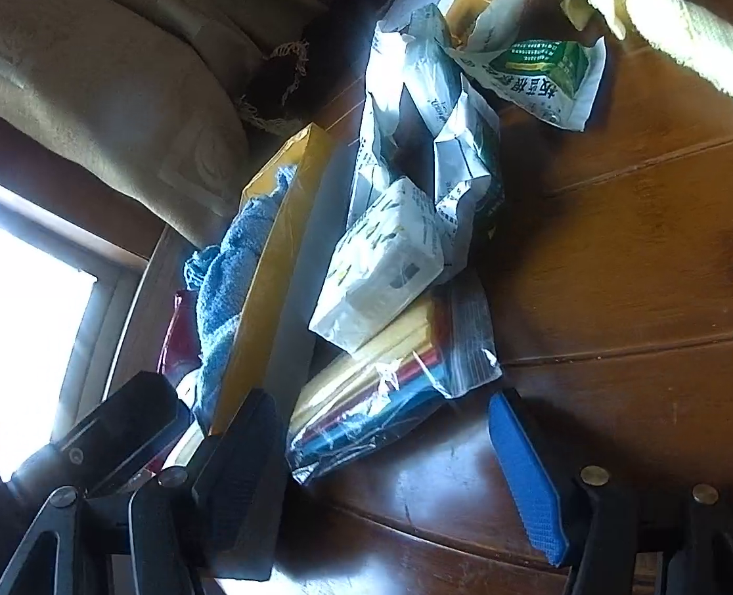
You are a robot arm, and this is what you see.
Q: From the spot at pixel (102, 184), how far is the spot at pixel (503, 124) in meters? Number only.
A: 0.479
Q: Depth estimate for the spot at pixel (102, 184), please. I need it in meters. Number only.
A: 0.424
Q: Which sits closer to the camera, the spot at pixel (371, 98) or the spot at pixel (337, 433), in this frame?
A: spot at pixel (337, 433)
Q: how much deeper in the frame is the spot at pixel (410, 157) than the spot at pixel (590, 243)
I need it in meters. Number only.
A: 0.079
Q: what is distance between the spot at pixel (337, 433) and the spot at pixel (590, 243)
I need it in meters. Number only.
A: 0.113
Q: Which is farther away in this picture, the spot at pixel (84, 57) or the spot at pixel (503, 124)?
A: spot at pixel (84, 57)
